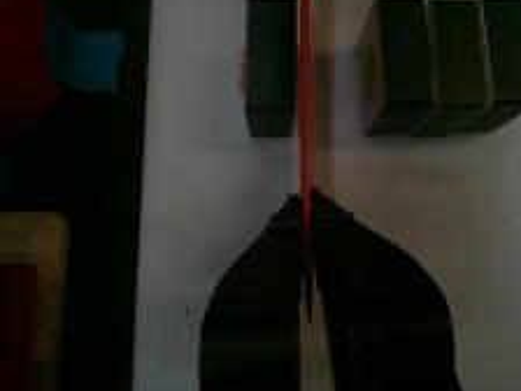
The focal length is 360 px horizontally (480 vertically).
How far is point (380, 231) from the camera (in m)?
0.147
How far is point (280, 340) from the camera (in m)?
0.071
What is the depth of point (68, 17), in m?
0.158
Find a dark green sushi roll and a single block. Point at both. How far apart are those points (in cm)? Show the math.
Dark green sushi roll: at (450, 64), depth ≈ 12.3 cm
Single block: at (270, 68), depth ≈ 12.4 cm
Offset in the image plane ≈ 6.2 cm
Depth offset = 12.4 − 12.3 = 0.1 cm
Total distance = √(offset in the image plane² + depth offset²) = √(6.2² + 0.1²) = 6.2 cm
